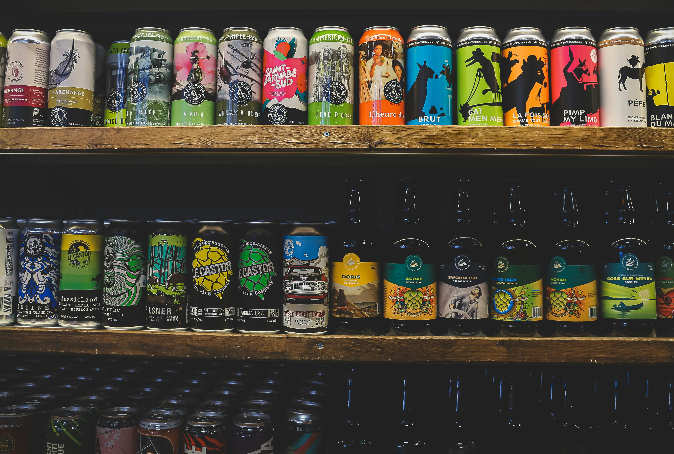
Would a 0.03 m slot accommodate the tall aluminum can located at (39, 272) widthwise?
No

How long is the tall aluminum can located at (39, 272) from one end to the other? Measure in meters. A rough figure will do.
0.16 m

